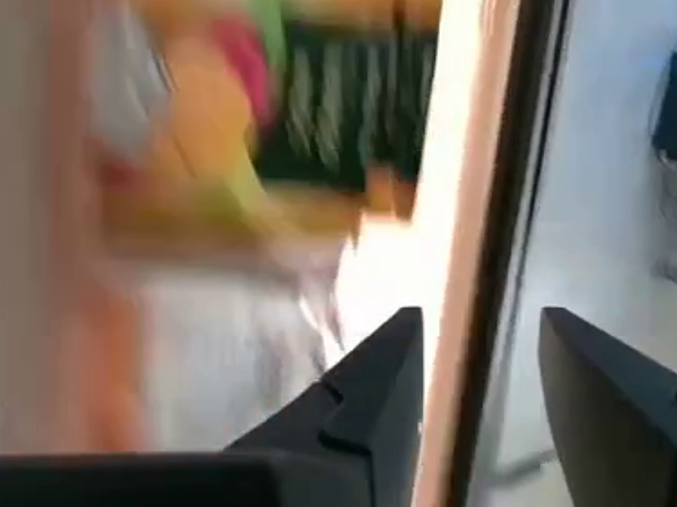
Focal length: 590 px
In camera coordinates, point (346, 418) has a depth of 0.07 metres.
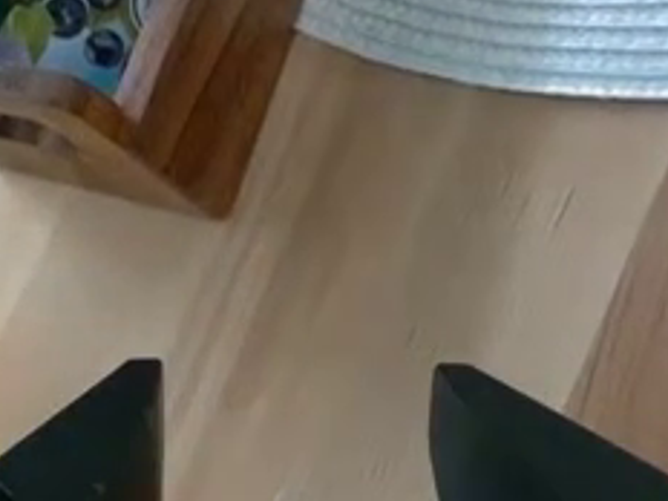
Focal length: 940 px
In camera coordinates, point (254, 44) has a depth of 0.22 metres.
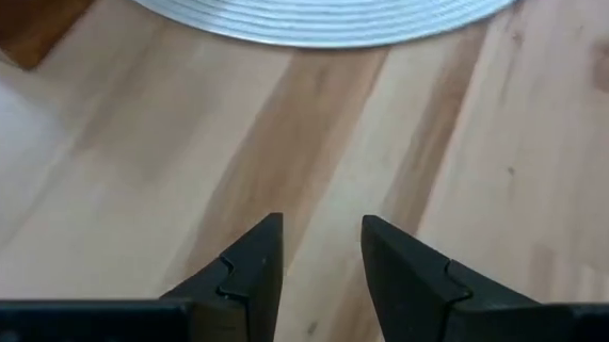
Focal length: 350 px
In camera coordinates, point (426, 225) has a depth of 0.15 metres.
